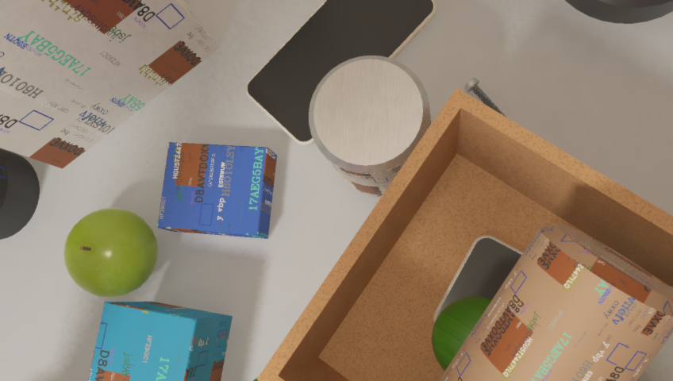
<question>How far from the camera would you say the box at pixel (217, 190) is? Answer in cm.</question>
<answer>about 48 centimeters</answer>
<question>Which sits further from the lens, the phone at pixel (328, 48) or the can at pixel (369, 120)?</question>
<answer>the phone</answer>
<question>20 centimeters — is the bolt at pixel (481, 94) closer than that to the camera? Write 1 for yes and 0 for no.</question>
<answer>0</answer>
<question>What's the difference between how far the spot at (163, 152) is and how far the spot at (20, 90) is from the camera? Answer in cm.</question>
<answer>about 10 centimeters</answer>
<question>Depth to the spot at (435, 108), please. Answer in cm.</question>
<answer>about 49 centimeters</answer>
<question>Does the spot at (366, 88) lie beyond 60 centimeters of the camera? Write 1 for yes and 0 for no.</question>
<answer>0</answer>
